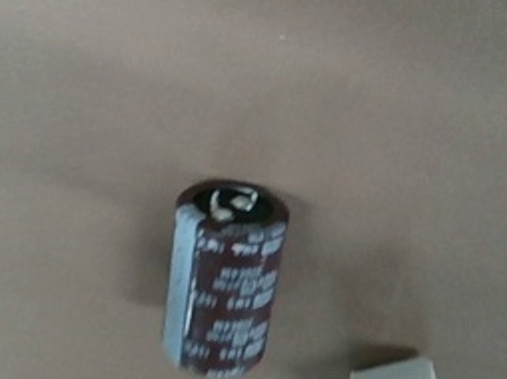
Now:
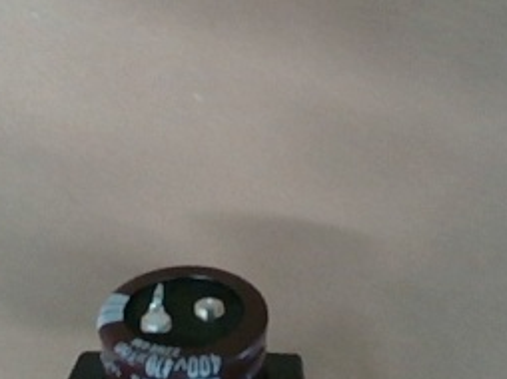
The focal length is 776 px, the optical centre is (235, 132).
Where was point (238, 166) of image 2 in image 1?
[311, 98]
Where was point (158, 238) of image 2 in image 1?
[234, 160]
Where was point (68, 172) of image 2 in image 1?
[159, 97]
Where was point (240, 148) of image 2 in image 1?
[314, 82]
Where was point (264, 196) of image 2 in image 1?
[331, 126]
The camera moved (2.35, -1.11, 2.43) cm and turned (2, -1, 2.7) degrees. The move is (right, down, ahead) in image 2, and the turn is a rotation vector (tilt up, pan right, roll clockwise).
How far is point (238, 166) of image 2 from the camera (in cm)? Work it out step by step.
In image 1: (311, 98)
Lens distortion: small
Without the rotation = (311, 98) rotated by (-2, 1, -2.7) degrees = (324, 121)
Parallax in x = 324 - 238 = 86 px
Pixels from centre = 324 - 235 = 89 px
Depth = (focal length · move right - pixels from centre · move ahead) / parallax = (776 · 2.35 - 89 · 2.43) / 86 = (1823.6 - 216.27) / 86 = 1607.33 / 86 = 18.7 cm
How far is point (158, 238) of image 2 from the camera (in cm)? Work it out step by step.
In image 1: (234, 160)
Lens distortion: small
Without the rotation = (234, 160) rotated by (-2, 1, -2.7) degrees = (250, 187)
Parallax in x = 250 - 158 = 92 px
Pixels from centre = 250 - 235 = 15 px
Depth = (focal length · move right - pixels from centre · move ahead) / parallax = (776 · 2.35 - 15 · 2.43) / 92 = (1823.6 - 36.45) / 92 = 1787.15 / 92 = 19.4 cm
